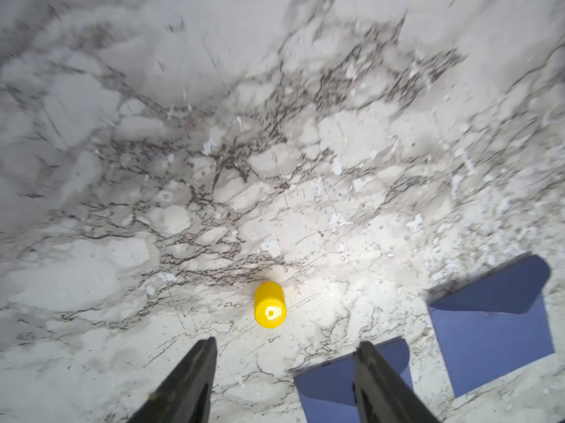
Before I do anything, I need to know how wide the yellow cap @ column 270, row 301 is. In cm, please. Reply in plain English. The yellow cap @ column 270, row 301 is approximately 2.3 cm in width.
